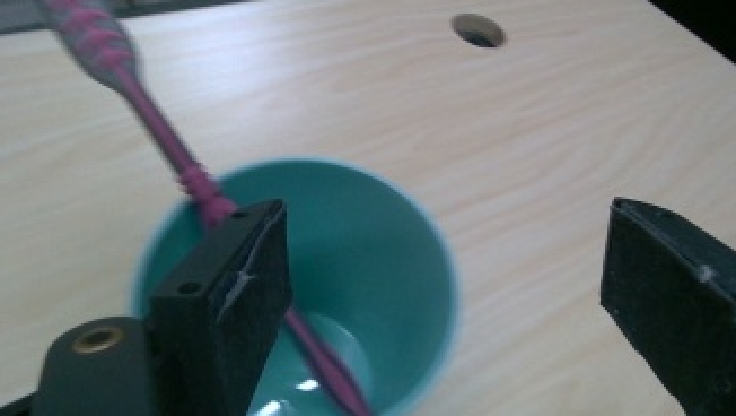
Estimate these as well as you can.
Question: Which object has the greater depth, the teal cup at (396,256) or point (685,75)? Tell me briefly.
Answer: Probably point (685,75).

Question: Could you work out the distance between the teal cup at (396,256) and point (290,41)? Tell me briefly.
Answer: Best guess: 23.7 centimeters.

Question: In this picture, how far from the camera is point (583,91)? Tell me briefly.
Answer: Its depth is about 38.8 centimeters.

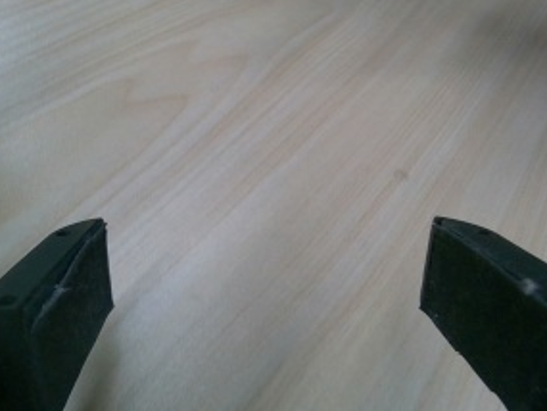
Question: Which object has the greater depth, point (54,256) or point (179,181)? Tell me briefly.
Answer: Probably point (179,181).

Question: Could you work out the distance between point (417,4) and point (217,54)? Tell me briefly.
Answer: Best guess: 14.5 centimeters.

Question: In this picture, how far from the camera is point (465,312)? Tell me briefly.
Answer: Its depth is about 8.7 centimeters.

